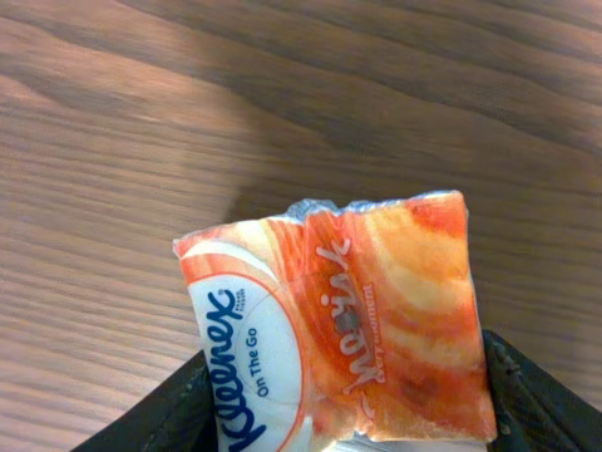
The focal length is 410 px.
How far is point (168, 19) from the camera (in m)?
0.126
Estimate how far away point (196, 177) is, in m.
0.120
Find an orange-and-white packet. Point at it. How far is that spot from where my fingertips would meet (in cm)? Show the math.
Where the fingertips would meet: at (346, 373), depth ≈ 9.5 cm
Orange-and-white packet: at (332, 288), depth ≈ 8.1 cm
Ahead = object depth - fingertip depth = 8.1 - 9.5 = -1.4 cm
Right of the fingertips ≈ -0.3 cm
Down from the fingertips ≈ -2.2 cm
Distance = sqrt(ahead^2 + right^2 + down^2) = sqrt((-1.4)^2 + (-0.3)^2 + (-2.2)^2) = 2.6 cm
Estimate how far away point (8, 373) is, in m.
0.115
